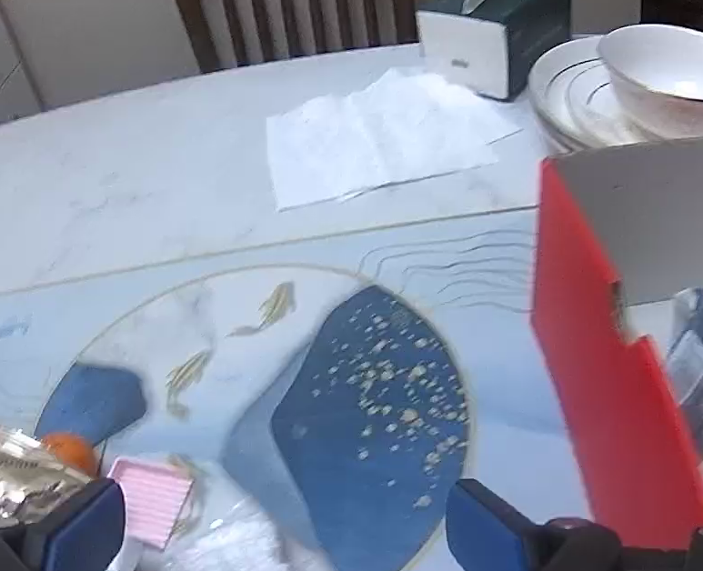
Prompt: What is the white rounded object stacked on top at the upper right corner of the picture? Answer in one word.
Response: Bowl

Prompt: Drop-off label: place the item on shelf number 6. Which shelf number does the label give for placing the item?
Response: Shelf number 6

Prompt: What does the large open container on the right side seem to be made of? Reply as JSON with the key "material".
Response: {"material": "cardboard"}

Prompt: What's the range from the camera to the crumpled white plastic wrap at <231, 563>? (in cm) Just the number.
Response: 26.7

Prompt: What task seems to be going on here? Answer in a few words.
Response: Tidying items on a table

